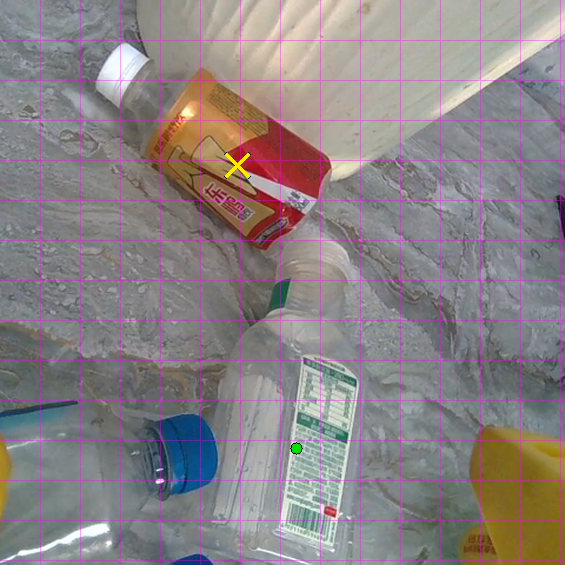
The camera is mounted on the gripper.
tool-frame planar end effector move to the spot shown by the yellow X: 0 millimeters to the right, then 24 millimeters up
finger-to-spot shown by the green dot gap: 98 millimeters
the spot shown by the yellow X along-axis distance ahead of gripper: 172 millimeters
